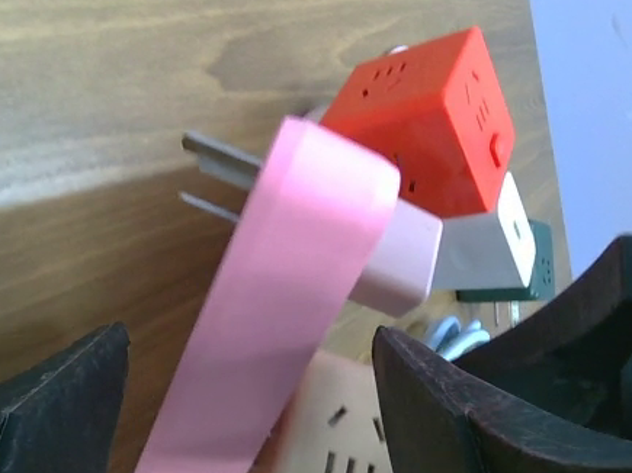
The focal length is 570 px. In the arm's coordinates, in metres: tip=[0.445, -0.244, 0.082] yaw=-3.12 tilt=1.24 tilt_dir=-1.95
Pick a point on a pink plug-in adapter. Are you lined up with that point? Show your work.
Pink plug-in adapter: at (318, 214)
Spot straight below the gripper: (250, 335)
Error right in the image ≈ -0.009 m, ignoring height (the point only appears right of the landing spot because of the viewpoint)
Error up in the image ≈ 0.026 m
Image right, in the arm's axes = (cos(yaw), sin(yaw)) = (cos(-3.12), sin(-3.12)) = (-1.000, -0.022)
Image up, in the arm's axes = (-sin(yaw), cos(yaw)) = (0.022, -1.000)
Move = error right × image right + error up × image up = -0.009 × (-1.000, -0.022) + 0.026 × (0.022, -1.000) = (0.010, -0.026) m
Target = tip + move = (0.445, -0.244) + (0.010, -0.026) = (0.455, -0.270) m
Length of the move = √(0.010² + (-0.026)²) = 0.028 m
Lined up (within 0.02 m)? 0.028 ≥ 0.02, so no
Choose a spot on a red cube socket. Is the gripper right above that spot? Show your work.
Red cube socket: at (424, 105)
Spot straight below the gripper: (250, 335)
Error right in the image ≈ 0.077 m
Error up in the image ≈ 0.087 m
Image right, in the arm's axes = (cos(yaw), sin(yaw)) = (cos(-3.12), sin(-3.12)) = (-1.000, -0.022)
Image up, in the arm's axes = (-sin(yaw), cos(yaw)) = (0.022, -1.000)
Move = error right × image right + error up × image up = 0.077 × (-1.000, -0.022) + 0.087 × (0.022, -1.000) = (-0.075, -0.089) m
Target = tip + move = (0.445, -0.244) + (-0.075, -0.089) = (0.370, -0.333) m
Length of the move = √((-0.075)² + (-0.089)²) = 0.116 m
Lined up (within 0.02 m)? 0.116 ≥ 0.02, so no
